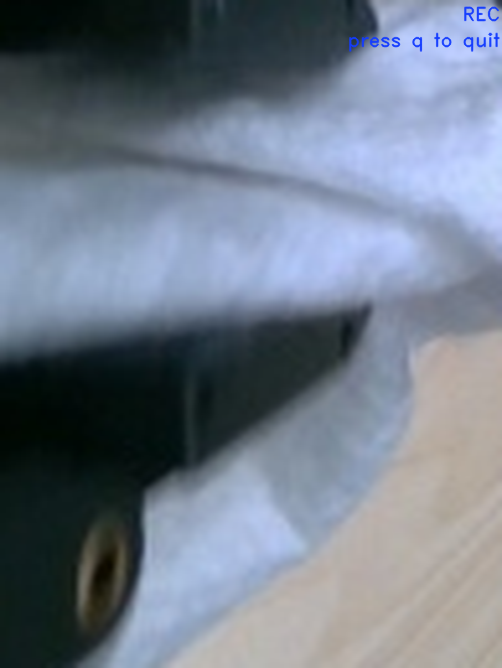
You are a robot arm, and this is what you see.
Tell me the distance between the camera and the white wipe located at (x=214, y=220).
About 8.2 cm
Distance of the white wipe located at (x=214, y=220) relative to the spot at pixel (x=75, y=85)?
About 1.4 cm
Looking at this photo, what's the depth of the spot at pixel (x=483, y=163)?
About 8.8 cm
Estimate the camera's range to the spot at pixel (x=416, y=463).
About 25.3 cm
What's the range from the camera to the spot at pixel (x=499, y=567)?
About 26.8 cm
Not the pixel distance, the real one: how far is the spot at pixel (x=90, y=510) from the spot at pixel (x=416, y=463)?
About 18.9 cm
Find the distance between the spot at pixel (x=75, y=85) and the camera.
About 8.1 cm
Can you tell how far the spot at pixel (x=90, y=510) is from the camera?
About 7.1 cm
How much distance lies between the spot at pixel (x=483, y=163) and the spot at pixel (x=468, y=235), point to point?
About 0.6 cm
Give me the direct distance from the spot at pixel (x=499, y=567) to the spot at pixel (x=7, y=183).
About 21.2 cm
